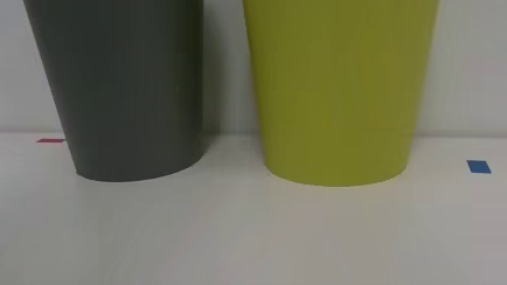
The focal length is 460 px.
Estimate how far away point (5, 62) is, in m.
0.675
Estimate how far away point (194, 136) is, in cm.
53.3
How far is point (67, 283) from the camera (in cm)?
32.9
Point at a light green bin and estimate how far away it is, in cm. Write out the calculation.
Pixel: (340, 37)
Opposite edges: (253, 65), (431, 38)
Size in the image = sqrt((431 - 253)**2 + (65 - 38)**2) = 180 px
Physical size ~ 16.6 cm
Distance from the camera = focal length * physical size / size in the image = 460 * 16.6 / 180 = 42.4 cm
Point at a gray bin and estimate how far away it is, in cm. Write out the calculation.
Pixel: (120, 51)
Opposite edges: (44, 65), (201, 60)
Size in the image = sqrt((201 - 44)**2 + (65 - 60)**2) = 157 px
Physical size ~ 16.5 cm
Distance from the camera = focal length * physical size / size in the image = 460 * 16.5 / 157 = 48.3 cm
